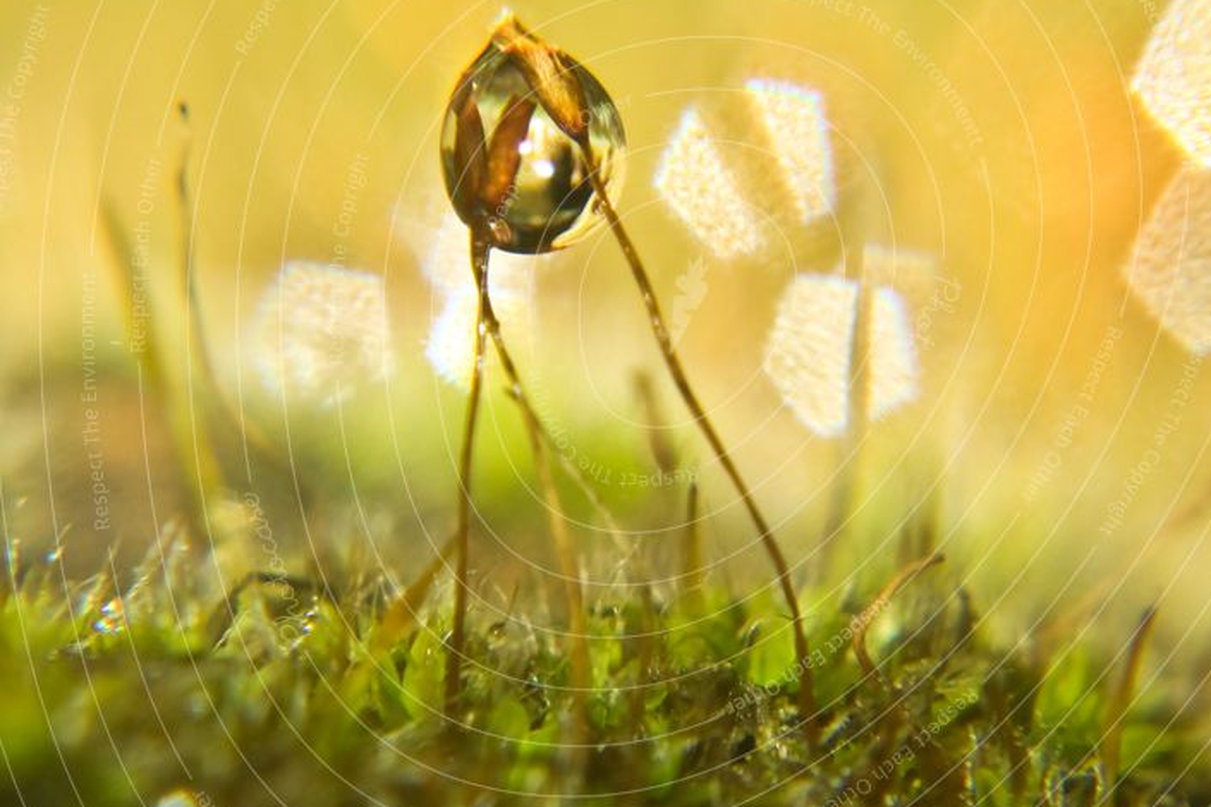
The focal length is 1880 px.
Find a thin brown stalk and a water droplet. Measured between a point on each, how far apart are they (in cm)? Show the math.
Thin brown stalk: at (711, 440), depth ≈ 3.2 cm
Water droplet: at (529, 145), depth ≈ 3.0 cm
Offset across the image ≈ 0.6 cm
Depth offset = 3.2 - 3.0 = 0.2 cm
Distance = √(offset across the image² + depth offset²) = √(0.6² + 0.2²) = 0.6 cm
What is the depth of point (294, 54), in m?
0.03
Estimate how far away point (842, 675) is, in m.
0.03
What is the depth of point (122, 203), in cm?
3.1
